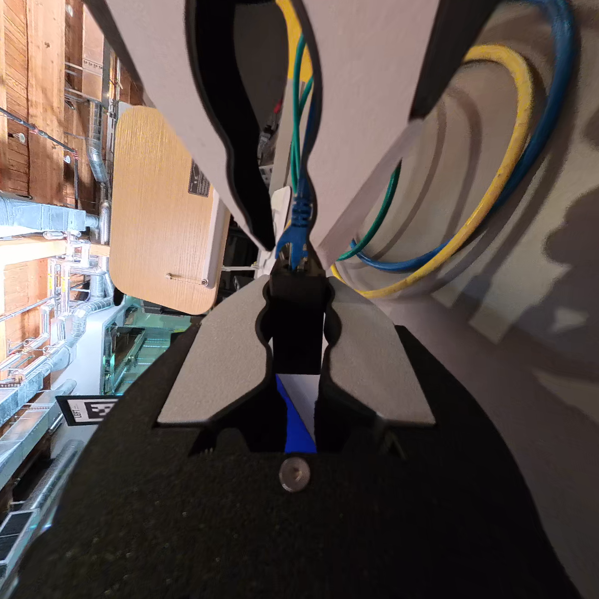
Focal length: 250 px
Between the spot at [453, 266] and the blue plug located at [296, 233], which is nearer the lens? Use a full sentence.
Of the blue plug located at [296, 233] and the spot at [453, 266], the shallower in depth is the blue plug located at [296, 233].
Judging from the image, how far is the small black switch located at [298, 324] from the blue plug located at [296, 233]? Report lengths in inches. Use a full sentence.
The 3D distance between the small black switch located at [298, 324] and the blue plug located at [296, 233] comes to 1.5 inches.
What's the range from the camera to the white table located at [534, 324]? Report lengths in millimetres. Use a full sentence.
The distance between the lens and the white table located at [534, 324] is 111 millimetres.
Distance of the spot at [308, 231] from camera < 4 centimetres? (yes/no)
No.
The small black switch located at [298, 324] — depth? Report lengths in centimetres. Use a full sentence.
From the viewpoint of this photo, the small black switch located at [298, 324] is 11.2 centimetres away.
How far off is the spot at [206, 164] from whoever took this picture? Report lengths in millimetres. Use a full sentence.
Relative to the camera, the spot at [206, 164] sits at a depth of 77 millimetres.
